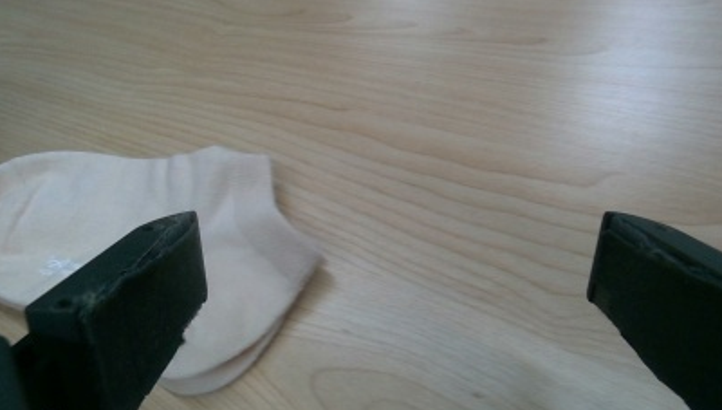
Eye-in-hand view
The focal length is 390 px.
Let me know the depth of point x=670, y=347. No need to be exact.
Approx. 69 mm
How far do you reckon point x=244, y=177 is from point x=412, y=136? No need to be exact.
Approx. 87 mm
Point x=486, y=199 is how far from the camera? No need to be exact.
Approx. 167 mm
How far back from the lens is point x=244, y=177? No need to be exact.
Approx. 196 mm
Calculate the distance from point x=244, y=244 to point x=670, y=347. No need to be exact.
Approx. 148 mm
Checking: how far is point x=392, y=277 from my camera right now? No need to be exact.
Approx. 152 mm
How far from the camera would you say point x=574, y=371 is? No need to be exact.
Approx. 123 mm
